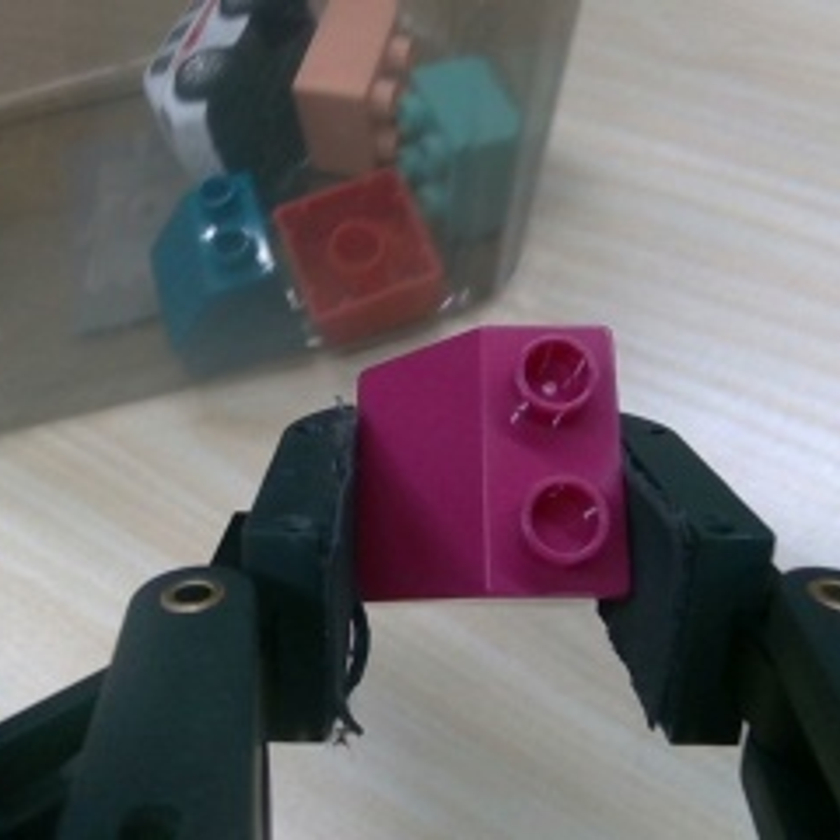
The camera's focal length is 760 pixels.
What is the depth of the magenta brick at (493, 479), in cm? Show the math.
Physical span ≈ 3.0 cm
Opposite edges: (491, 327), (495, 596)
Span in pixels = √((495 - 491)² + (596 - 327)²) = 269 px
Distance from the camera = focal length × physical span / span in pixels = 760 × 3.0 / 269 = 8.5 cm
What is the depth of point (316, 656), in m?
0.075
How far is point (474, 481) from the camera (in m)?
0.085
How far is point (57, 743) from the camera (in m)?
0.064
